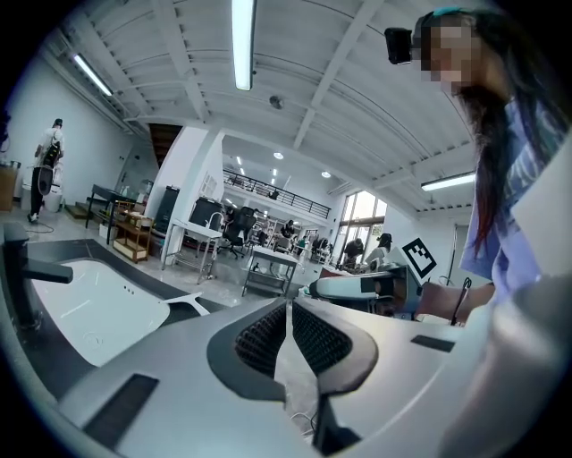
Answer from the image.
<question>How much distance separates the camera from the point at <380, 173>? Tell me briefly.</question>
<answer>Approximately 2.37 metres.</answer>
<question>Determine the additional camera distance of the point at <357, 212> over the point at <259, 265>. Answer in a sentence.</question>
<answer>My estimate is 3.19 metres.</answer>
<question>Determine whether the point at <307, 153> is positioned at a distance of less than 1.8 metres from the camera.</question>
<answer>No</answer>
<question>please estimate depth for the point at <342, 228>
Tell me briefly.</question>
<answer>5.19 metres or so.</answer>
